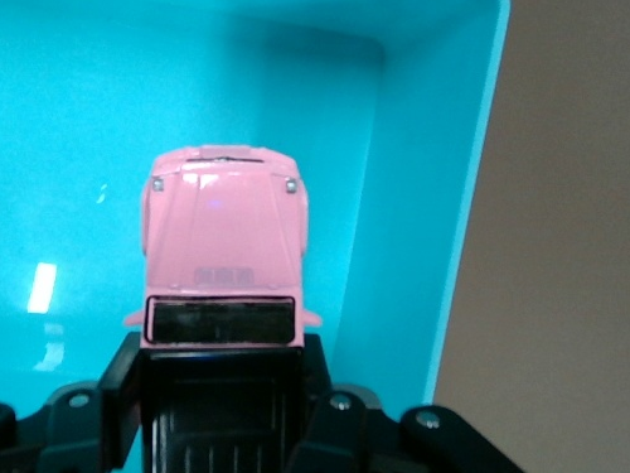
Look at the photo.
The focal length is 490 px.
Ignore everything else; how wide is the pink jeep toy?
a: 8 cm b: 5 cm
b: 5 cm

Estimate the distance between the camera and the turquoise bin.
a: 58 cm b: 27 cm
b: 27 cm

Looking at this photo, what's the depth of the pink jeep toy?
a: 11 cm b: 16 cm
b: 16 cm

